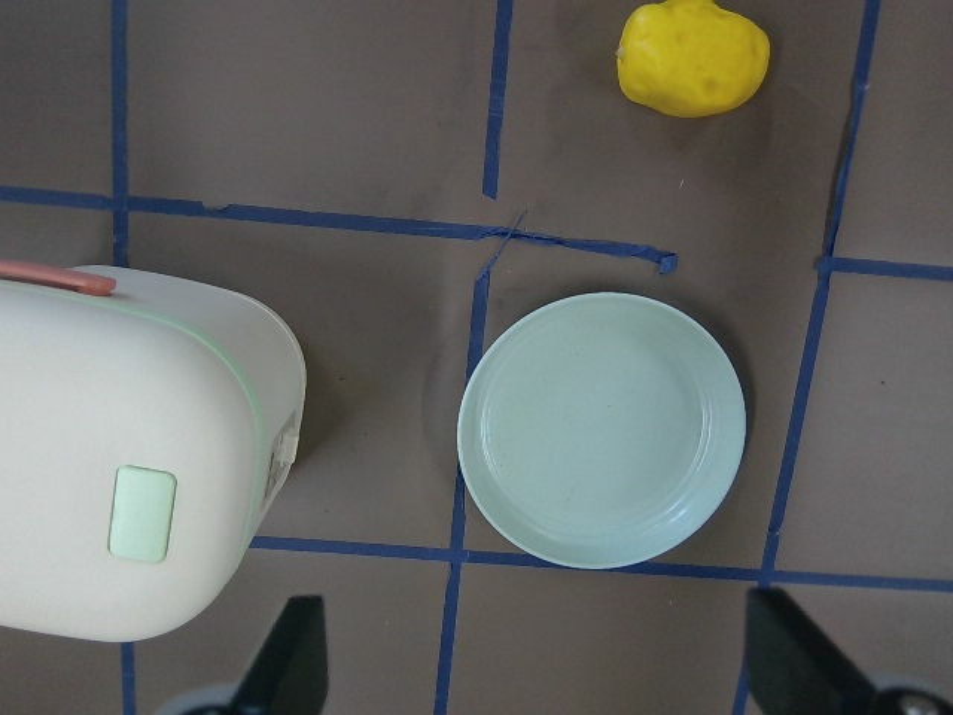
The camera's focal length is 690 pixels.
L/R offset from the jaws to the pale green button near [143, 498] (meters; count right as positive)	-0.163
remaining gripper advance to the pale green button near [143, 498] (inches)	5.8
